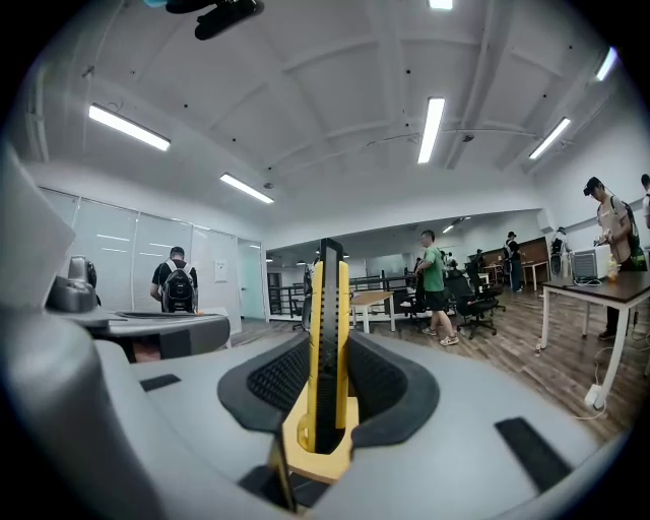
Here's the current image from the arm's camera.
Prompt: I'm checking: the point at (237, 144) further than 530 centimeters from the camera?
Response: no

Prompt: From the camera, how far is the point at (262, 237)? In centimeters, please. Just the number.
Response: 472.5

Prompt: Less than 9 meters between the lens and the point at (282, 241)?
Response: yes

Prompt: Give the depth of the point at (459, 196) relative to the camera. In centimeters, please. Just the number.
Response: 304.7

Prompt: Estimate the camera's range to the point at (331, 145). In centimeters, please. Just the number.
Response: 294.3

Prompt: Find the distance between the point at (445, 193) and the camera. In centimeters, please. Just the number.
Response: 318.5

